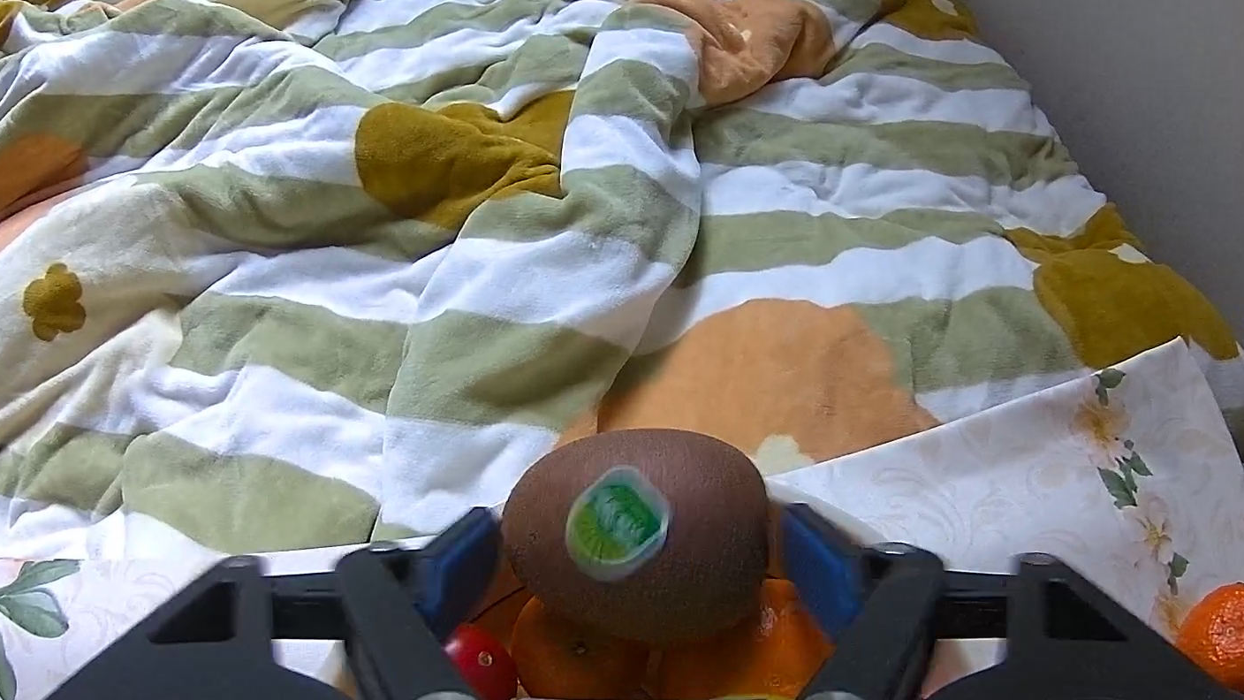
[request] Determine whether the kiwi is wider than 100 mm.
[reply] No
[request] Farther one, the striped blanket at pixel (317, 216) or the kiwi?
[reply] The striped blanket
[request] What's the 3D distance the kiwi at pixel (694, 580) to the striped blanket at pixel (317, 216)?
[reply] About 445 mm
